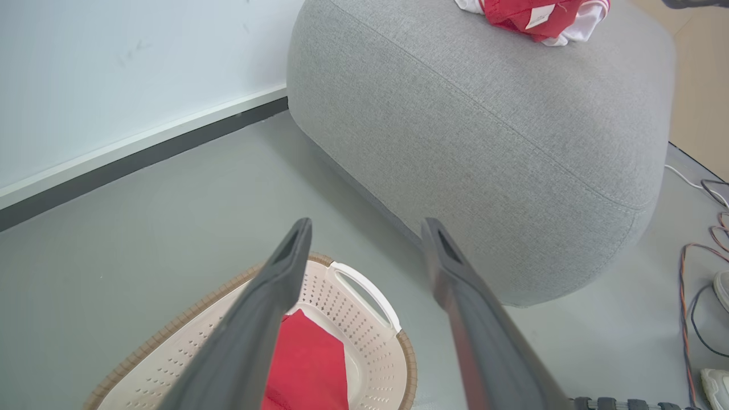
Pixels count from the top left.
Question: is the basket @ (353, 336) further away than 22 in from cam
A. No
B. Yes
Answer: A

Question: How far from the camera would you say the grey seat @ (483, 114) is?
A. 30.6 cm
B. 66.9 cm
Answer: A

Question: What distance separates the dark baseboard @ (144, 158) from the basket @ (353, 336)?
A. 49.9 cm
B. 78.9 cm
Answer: A

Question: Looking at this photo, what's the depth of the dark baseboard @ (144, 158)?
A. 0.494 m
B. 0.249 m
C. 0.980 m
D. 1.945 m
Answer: A

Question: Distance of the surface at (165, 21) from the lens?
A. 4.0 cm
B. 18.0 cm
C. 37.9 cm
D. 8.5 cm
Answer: C

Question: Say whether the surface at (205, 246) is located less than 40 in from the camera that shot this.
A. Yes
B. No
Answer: A

